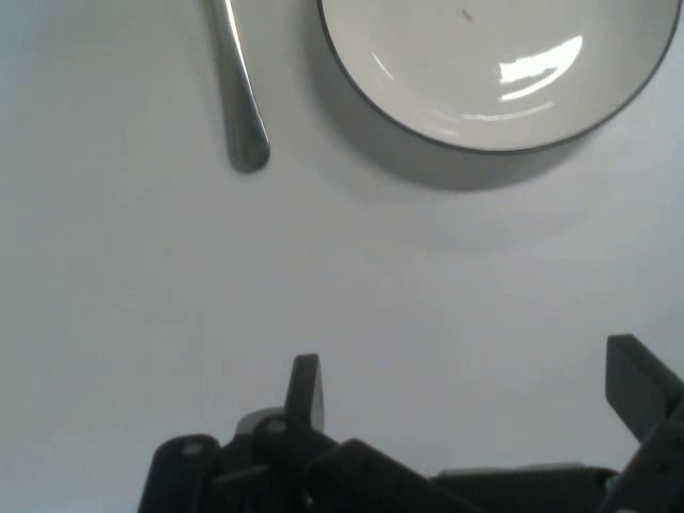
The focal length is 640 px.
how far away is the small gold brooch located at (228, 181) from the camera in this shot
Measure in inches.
I can't see the small gold brooch here.

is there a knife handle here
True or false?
True.

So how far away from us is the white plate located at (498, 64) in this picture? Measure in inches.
About 13.8 in.

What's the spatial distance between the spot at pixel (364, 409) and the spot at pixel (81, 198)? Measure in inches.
About 7.6 in.

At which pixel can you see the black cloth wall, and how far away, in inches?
There isn't a black cloth wall in this view.

